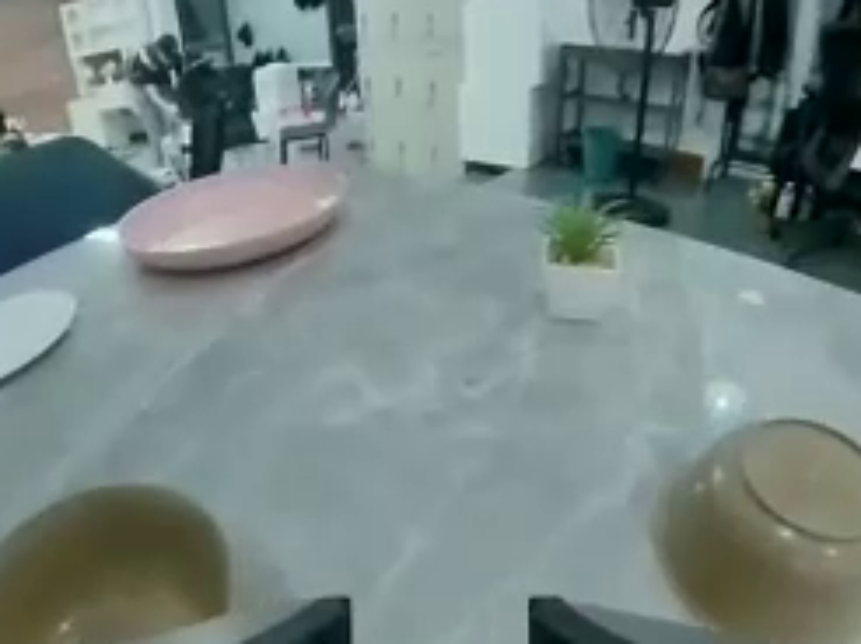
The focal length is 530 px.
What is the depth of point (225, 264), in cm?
46.3
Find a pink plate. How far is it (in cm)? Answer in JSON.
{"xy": [236, 218], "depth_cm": 57.5}
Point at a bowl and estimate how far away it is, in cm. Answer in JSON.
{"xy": [771, 537], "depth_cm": 17.8}
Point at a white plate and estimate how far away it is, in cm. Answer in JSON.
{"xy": [19, 330], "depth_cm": 40.2}
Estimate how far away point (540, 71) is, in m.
2.802
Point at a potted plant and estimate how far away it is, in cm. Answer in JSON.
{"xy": [579, 236], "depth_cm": 34.8}
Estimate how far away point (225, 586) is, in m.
0.176
